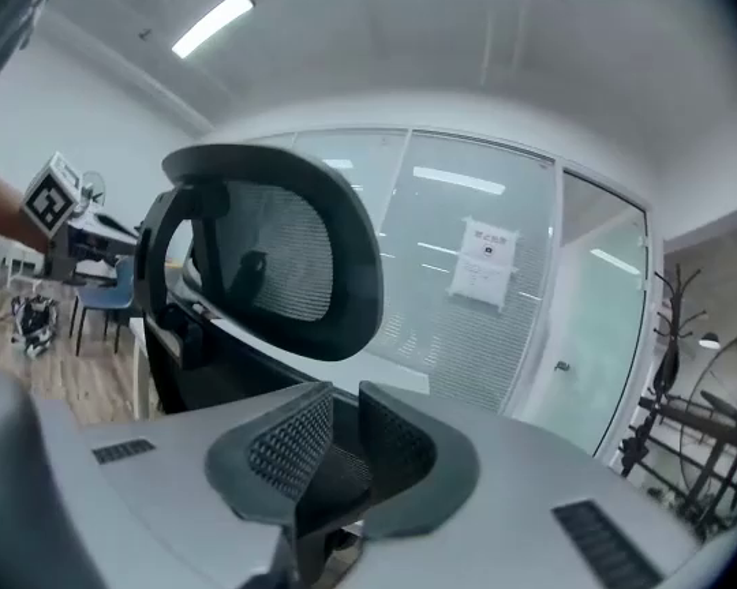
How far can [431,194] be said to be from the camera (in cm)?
124.3

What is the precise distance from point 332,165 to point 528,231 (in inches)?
57.29

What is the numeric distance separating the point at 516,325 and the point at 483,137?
1.287 meters

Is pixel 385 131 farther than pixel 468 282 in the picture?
Yes

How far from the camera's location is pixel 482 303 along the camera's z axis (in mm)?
1145

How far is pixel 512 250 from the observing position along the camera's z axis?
111.2 cm

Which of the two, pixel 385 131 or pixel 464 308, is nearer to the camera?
pixel 464 308

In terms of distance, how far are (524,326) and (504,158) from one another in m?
1.108

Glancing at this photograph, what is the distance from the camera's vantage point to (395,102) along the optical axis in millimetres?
1347

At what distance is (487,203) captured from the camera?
1156 mm

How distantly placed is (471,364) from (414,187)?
1.172 m

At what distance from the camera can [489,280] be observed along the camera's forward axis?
114.1 centimetres

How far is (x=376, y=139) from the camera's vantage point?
1364mm

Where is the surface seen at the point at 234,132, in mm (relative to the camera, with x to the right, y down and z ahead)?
(-1623, -2015, 1821)

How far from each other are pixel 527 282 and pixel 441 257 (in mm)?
548

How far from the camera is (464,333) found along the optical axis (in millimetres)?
1161

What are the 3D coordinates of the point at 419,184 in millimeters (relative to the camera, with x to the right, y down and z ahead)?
(351, -728, 1265)

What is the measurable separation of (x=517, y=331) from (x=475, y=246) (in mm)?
569

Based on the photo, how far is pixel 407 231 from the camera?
49.80 inches

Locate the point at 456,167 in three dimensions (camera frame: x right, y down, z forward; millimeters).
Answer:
(607, -850, 1212)

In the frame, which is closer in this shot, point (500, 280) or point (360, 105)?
point (500, 280)
